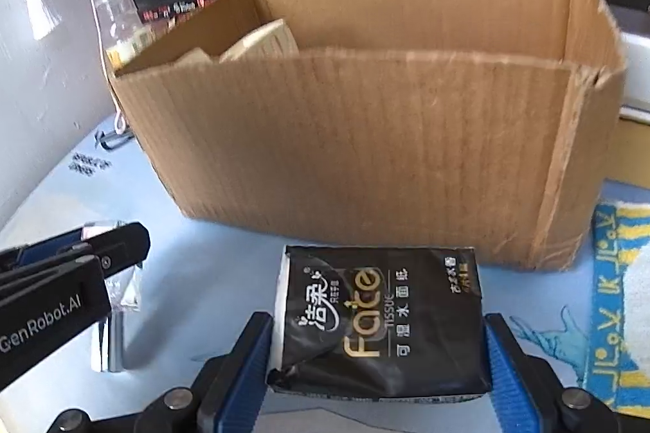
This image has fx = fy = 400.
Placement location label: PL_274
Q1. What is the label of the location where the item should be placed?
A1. PL_274

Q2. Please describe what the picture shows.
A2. A gripper with blue-lined jaws is positioned around a black pack of tissues on a light blue surface, in front of an open cardboard box.

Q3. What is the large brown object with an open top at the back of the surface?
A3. It is a cardboard box.

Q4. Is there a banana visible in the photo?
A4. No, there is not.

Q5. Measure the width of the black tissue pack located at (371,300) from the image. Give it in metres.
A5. 0.058 m

